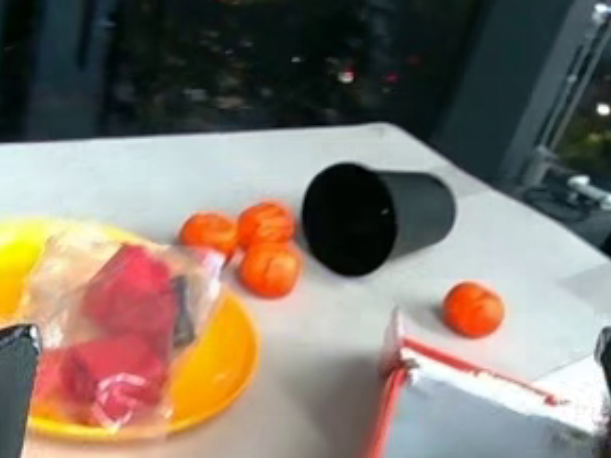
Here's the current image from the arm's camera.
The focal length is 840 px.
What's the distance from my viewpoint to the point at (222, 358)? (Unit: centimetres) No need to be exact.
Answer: ~45 centimeters
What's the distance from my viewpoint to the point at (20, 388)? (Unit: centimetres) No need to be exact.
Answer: ~10 centimeters
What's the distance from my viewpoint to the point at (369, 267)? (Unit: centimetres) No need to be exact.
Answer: ~61 centimeters
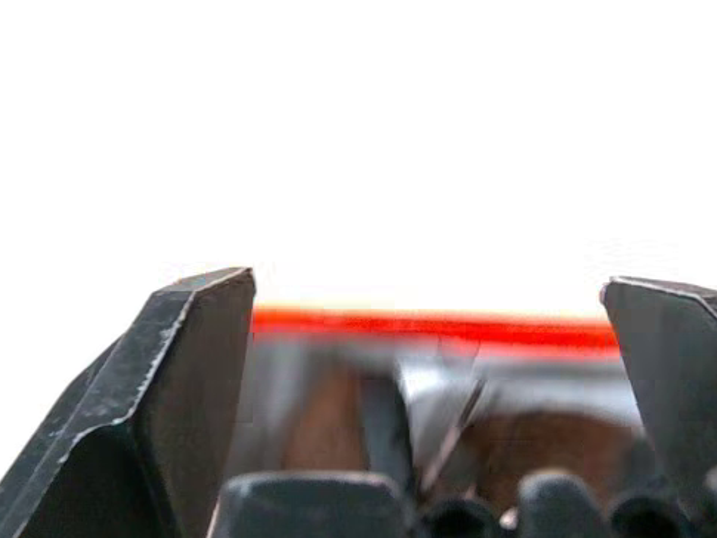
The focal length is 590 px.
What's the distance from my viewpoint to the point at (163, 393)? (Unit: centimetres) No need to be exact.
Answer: ~6 centimeters
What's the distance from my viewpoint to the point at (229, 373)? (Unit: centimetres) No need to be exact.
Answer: ~9 centimeters
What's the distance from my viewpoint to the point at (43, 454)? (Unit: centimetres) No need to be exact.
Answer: ~6 centimeters
